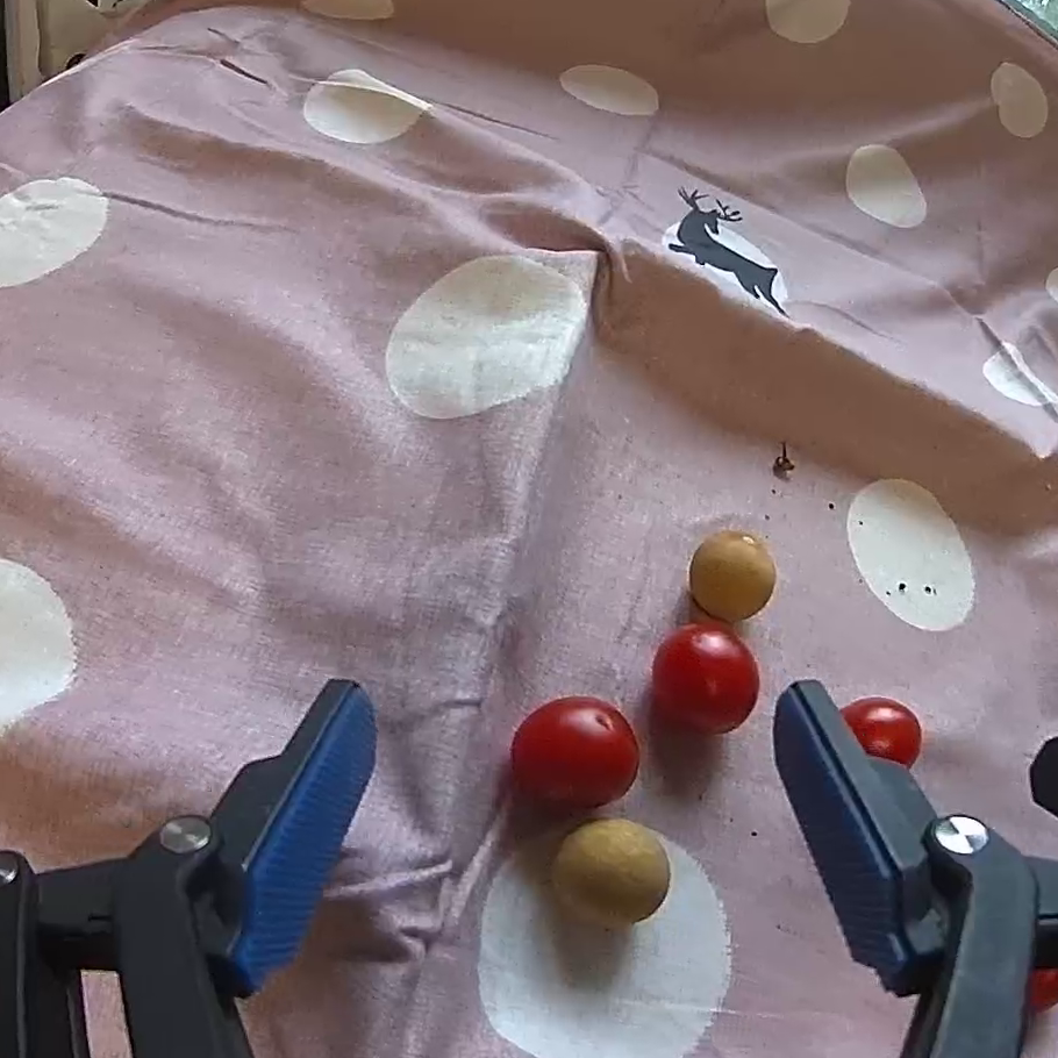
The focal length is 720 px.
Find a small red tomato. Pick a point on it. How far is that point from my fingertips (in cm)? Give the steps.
Where the fingertips would meet: pixel (584, 697), depth ≈ 13.1 cm
Small red tomato: pixel (573, 749), depth ≈ 15.5 cm
Forward = object depth − fingertip depth = 15.5 − 13.1 = 2.4 cm
Right of the fingertips ≈ -0.2 cm
Down from the fingertips ≈ 1.9 cm
Straight-line distance = √(forward² + right² + down²) = √(2.4² + (-0.2)² + 1.9²) = 3.1 cm
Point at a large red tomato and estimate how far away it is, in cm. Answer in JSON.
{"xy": [884, 728], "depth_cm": 18.5}
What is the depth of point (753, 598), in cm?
20.7
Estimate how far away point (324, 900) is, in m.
0.111
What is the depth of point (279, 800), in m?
0.082
